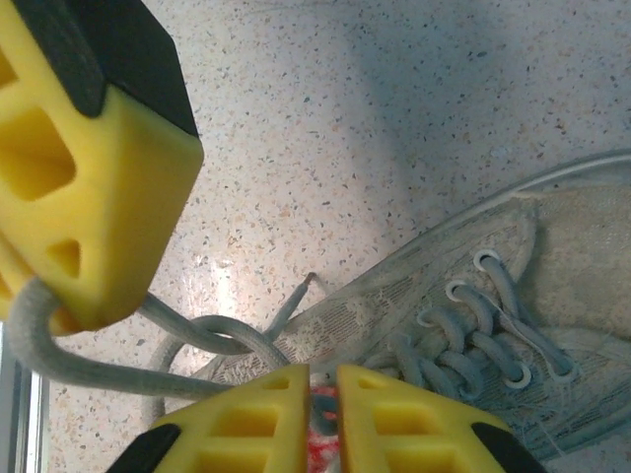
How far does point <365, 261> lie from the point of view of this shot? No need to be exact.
It's roughly 20 cm from the lens.
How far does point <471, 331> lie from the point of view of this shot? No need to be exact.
It's roughly 12 cm from the lens.
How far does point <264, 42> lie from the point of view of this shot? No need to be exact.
It's roughly 27 cm from the lens.
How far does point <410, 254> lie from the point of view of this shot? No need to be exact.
It's roughly 15 cm from the lens.
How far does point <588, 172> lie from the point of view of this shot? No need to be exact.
It's roughly 14 cm from the lens.
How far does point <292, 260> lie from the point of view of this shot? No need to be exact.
It's roughly 21 cm from the lens.
